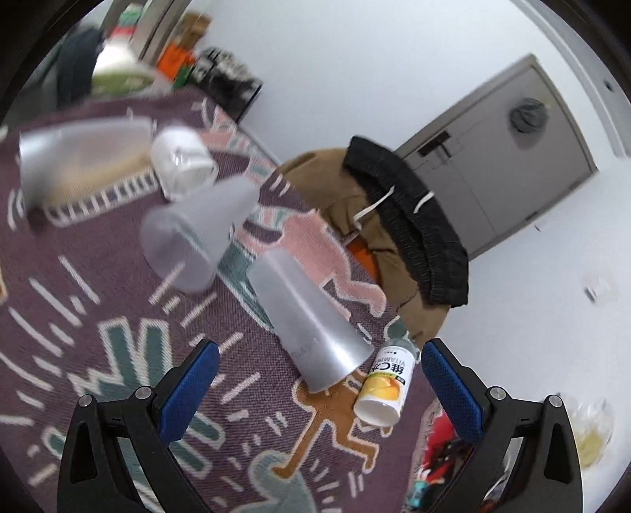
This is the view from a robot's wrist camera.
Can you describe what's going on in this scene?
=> A gripper with two dark jaws is held over a patterned purple cloth with animal and plant designs. Several translucent cups and a couple of small white containers rest on the cloth. Behind it are some brown and black fabric items, a grey cabinet or door, and pale surroundings.
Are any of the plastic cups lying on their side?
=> Yes, at least one is.
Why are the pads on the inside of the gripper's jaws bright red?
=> The pads on the jaws are actually blue, not red.
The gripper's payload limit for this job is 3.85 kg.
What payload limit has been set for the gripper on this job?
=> The payload limit is 3.85 kg.
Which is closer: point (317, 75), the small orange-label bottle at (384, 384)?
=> the small orange-label bottle at (384, 384)
